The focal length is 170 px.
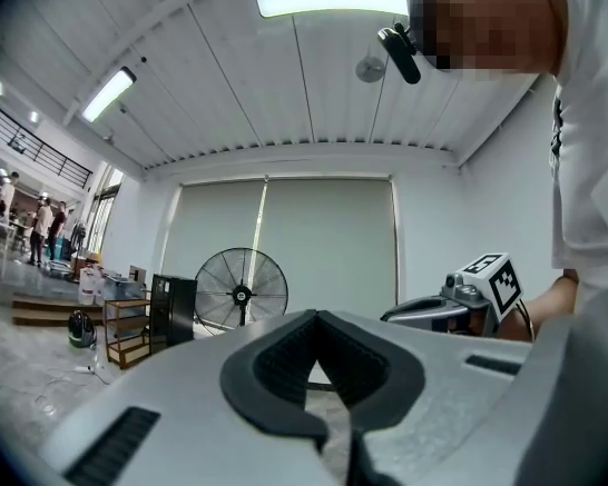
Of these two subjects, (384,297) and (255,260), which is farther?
(384,297)

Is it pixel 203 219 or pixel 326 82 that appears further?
pixel 203 219

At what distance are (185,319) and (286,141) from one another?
8.696ft

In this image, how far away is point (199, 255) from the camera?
7.617 feet

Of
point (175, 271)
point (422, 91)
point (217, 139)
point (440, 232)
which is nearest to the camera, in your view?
point (422, 91)

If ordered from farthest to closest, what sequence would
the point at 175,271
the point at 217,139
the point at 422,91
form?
the point at 175,271 > the point at 217,139 > the point at 422,91

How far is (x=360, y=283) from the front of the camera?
6.226 ft

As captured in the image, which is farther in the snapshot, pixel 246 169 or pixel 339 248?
pixel 246 169

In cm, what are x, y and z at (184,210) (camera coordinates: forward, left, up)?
(255.9, 209.4, 52.7)

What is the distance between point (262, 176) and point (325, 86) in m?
1.526

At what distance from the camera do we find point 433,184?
174.3cm

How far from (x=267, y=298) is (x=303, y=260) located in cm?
77.2

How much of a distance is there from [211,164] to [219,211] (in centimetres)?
77.3

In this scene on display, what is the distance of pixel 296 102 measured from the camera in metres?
1.424

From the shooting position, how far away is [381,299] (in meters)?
1.819

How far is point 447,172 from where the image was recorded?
5.655 feet

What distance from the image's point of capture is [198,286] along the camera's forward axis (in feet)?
4.056

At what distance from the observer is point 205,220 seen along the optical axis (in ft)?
7.958

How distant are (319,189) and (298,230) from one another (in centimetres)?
64.6

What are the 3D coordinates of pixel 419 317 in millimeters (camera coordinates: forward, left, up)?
(167, -136, -92)

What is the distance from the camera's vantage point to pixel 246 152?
7.172 feet

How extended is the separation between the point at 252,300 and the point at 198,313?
460mm

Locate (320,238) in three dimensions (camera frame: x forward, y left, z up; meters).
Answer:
(2.078, -0.201, 0.055)
